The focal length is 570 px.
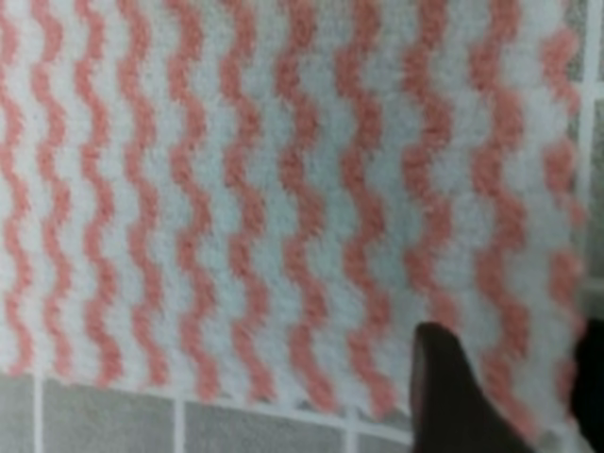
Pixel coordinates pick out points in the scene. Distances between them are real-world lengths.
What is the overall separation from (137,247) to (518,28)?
105 millimetres

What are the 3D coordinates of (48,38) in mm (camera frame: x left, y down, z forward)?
(66, -55, 157)

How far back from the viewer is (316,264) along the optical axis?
139 mm

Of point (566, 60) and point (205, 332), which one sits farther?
point (205, 332)

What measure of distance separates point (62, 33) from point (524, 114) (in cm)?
11.9

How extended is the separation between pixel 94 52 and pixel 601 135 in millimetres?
123

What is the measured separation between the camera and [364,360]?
0.137 m

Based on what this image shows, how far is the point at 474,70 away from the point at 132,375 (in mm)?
116

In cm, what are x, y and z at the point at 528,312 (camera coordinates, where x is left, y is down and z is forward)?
(-5.1, 1.5, 12.5)

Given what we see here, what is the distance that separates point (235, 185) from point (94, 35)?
0.056 metres

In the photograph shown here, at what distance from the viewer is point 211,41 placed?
0.142 meters

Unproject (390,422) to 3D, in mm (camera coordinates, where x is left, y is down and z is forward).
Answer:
(-23, 43, 137)

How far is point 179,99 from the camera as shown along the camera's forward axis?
0.480ft

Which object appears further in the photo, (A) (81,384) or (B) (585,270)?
(A) (81,384)

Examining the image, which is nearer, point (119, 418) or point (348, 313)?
point (348, 313)

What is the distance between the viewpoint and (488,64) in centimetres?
12.3

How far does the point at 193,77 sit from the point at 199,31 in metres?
0.011

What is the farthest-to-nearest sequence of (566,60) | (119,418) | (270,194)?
1. (119,418)
2. (270,194)
3. (566,60)

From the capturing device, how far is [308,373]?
142 mm

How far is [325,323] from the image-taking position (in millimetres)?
139

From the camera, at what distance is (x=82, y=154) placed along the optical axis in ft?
0.515

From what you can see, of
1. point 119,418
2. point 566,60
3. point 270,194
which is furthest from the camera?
point 119,418

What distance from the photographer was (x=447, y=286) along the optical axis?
0.130 metres
